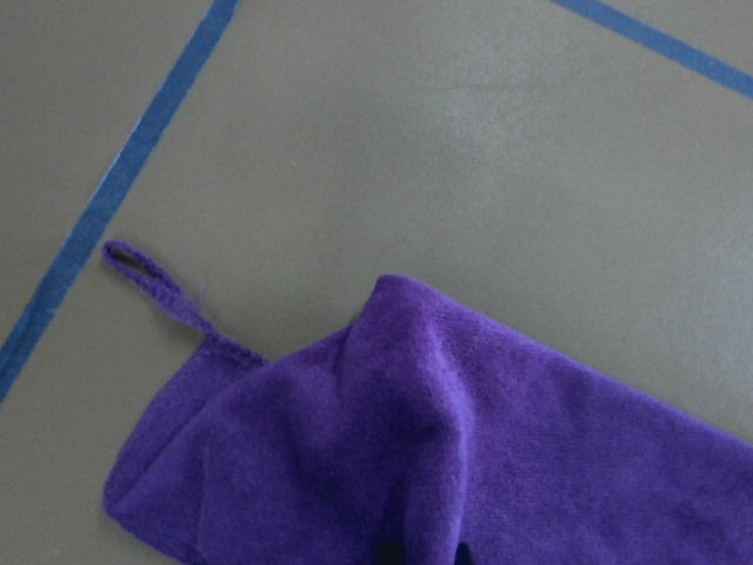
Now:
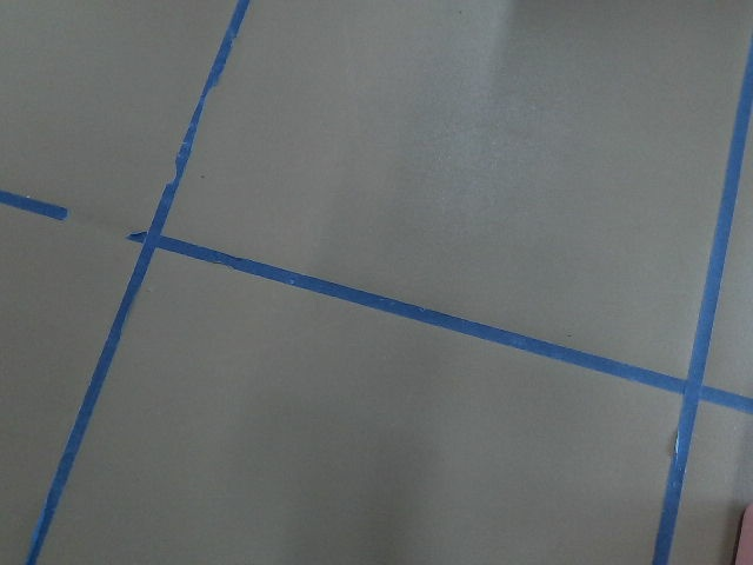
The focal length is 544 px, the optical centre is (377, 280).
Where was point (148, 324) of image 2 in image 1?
[282, 15]
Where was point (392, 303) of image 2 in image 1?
[703, 69]
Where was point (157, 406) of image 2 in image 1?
[284, 159]
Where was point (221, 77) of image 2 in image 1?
out of view
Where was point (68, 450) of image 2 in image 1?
[96, 208]
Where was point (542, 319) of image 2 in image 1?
out of view
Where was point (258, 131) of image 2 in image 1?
out of view
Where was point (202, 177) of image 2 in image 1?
out of view
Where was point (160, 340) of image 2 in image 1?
[302, 47]
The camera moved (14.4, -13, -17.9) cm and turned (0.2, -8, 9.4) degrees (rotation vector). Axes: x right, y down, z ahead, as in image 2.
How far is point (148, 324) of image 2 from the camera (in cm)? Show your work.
Match in image 1: (282, 15)
Lens distortion: small
Without the rotation = (282, 15) rotated by (-0.2, 8, -9.4) degrees = (318, 35)
Shift in y = 35 - 324 = -289 px
Pixels from centre = 35 - 280 = -245 px
Depth = (focal length × move down - pixels from centre × move ahead) / shift = (544 × (-13) - (-245) × (-17.9)) / (-289) = (-7072 - 4385.5) / (-289) = -11457.5 / (-289) = 39.6 cm
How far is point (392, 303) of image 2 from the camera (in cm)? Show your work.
Match in image 1: (703, 69)
Lens distortion: small
Without the rotation = (703, 69) rotated by (-0.2, 8, -9.4) degrees = (771, -11)
Shift in x = 771 - 392 = 379 px
Pixels from centre = 771 - 377 = 394 px
Depth = (focal length × move right - pixels from centre × move ahead) / shift = (544 × 14.4 - 394 × (-17.9)) / 379 = (7833.6 - (-7052.6)) / 379 = 14886.2 / 379 = 39.3 cm
